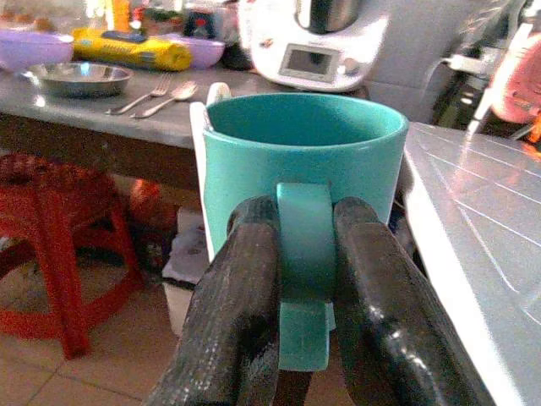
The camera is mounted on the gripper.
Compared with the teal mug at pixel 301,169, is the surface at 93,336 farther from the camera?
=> yes
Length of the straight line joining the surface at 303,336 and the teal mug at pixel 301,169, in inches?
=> roughly 1.8 in
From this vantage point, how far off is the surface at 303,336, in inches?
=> roughly 3.8 in
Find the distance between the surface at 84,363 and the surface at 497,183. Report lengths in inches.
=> roughly 39.9 in
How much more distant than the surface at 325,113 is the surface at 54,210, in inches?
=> roughly 23.6 in
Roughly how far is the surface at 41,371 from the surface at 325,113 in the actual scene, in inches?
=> roughly 41.3 in
